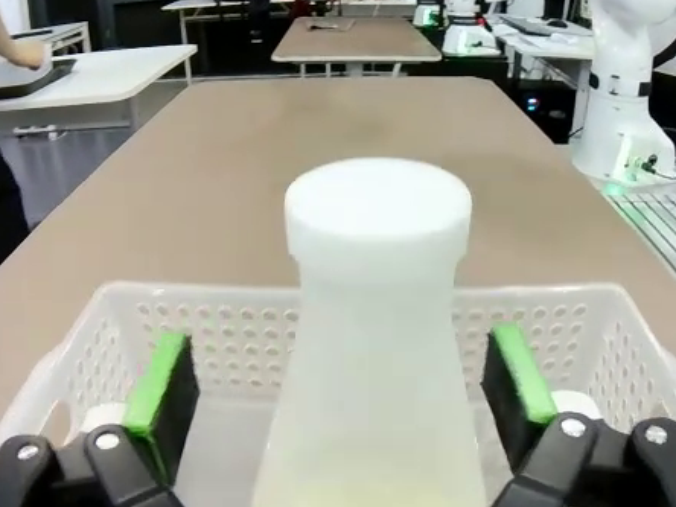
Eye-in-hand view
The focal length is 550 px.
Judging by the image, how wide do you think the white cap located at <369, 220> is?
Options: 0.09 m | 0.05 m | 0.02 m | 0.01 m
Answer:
0.05 m
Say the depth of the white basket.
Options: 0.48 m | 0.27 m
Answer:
0.27 m
